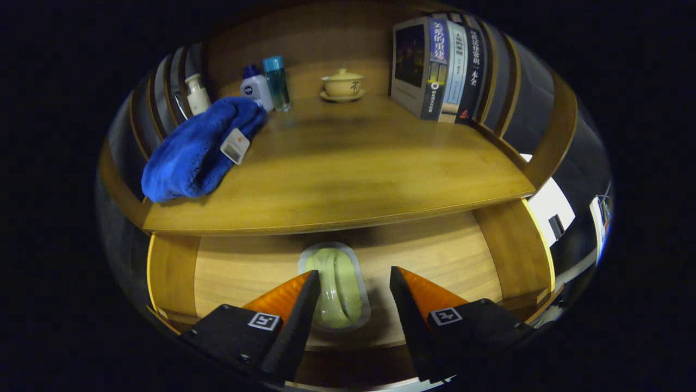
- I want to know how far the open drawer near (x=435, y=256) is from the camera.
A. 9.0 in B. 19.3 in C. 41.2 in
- A
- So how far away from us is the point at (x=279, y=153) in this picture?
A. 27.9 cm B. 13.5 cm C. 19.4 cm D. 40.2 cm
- C
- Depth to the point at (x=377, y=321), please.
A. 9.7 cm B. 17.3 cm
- B
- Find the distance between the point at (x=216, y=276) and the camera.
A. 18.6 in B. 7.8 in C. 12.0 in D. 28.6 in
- B
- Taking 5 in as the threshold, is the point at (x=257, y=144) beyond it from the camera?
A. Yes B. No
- A
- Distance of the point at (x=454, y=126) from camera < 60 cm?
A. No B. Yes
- B
